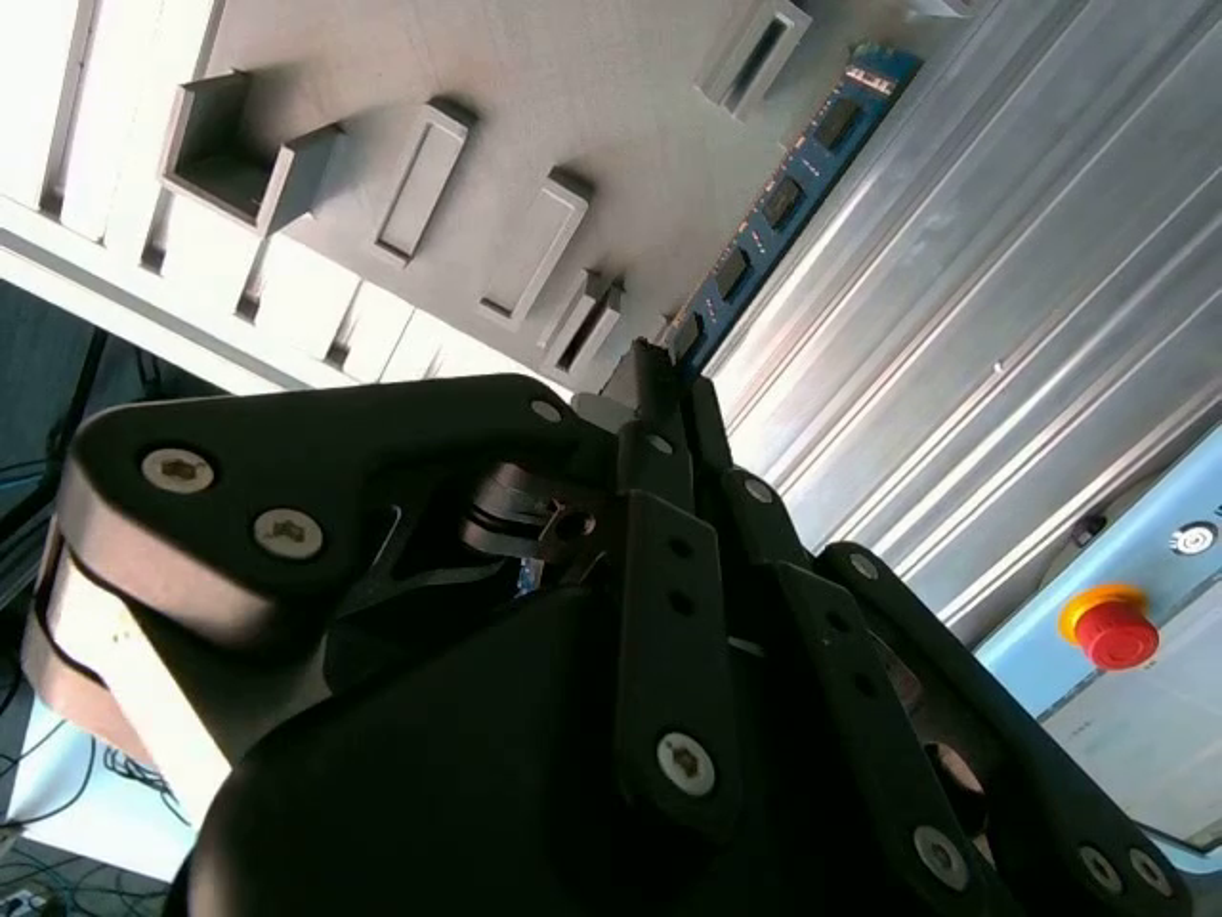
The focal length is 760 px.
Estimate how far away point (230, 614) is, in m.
0.070
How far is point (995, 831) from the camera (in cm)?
9.4
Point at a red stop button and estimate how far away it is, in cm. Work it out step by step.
Pixel: (1110, 627)
Edge pixels: (1093, 587), (1120, 668)
Apparent span = sqrt((1120 - 1093)^2 + (668 - 587)^2) = 85 px
Physical span: about 3.5 cm
Depth = focal length * physical span / apparent span = 760 * 3.5 / 85 = 31.3 cm
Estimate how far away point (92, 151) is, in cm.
27.9
